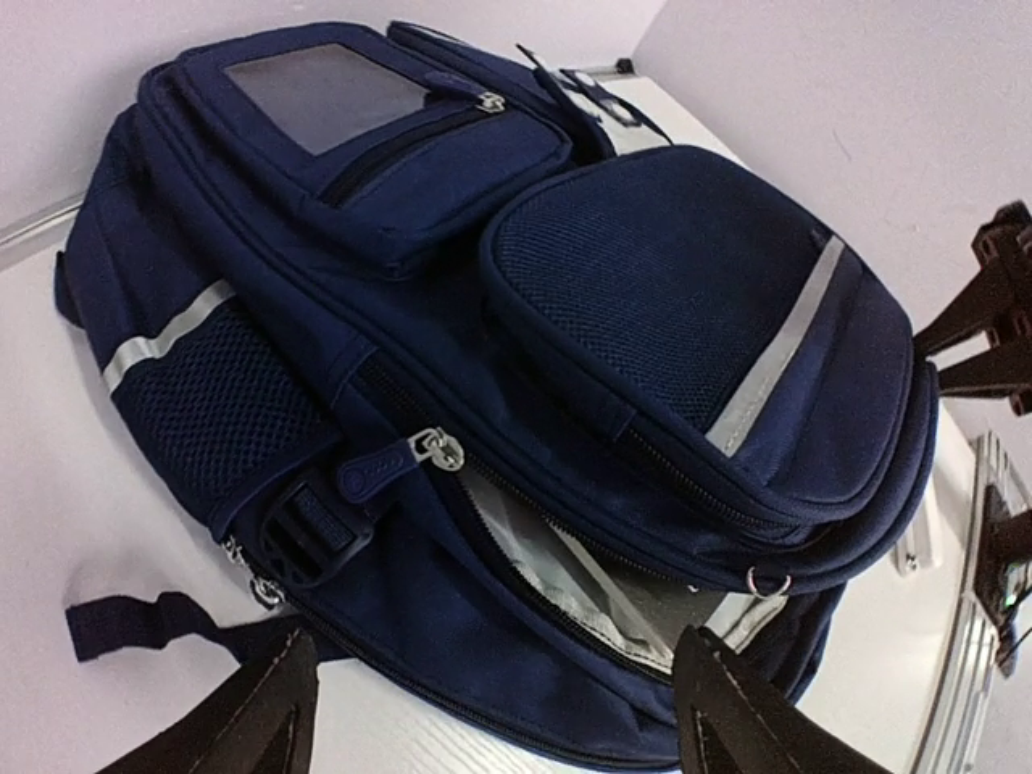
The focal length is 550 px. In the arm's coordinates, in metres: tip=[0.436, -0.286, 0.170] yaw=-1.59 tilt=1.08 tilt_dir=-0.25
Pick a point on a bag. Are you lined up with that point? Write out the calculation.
Bag: pixel (510, 391)
Spot straight below the gripper: (393, 672)
Error right in the image ~ 0.013 m
Error up in the image ~ 0.075 m
Image right, in the arm's axes = (cos(yaw), sin(yaw)) = (cos(-1.59), sin(-1.59)) = (-0.019, -1.000)
Image up, in the arm's axes = (-sin(yaw), cos(yaw)) = (1.000, -0.019)
Move = error right * image right + error up * image up = 0.013 * (-0.019, -1.000) + 0.075 * (1.000, -0.019) = (0.075, -0.014) m
Target = tip + move = (0.436, -0.286) + (0.075, -0.014) = (0.511, -0.300) m
Length of the move = sqrt(0.075**2 + (-0.014)**2) = 0.076 m
Lined up (within 0.02 m)? 0.076 >= 0.02, so no
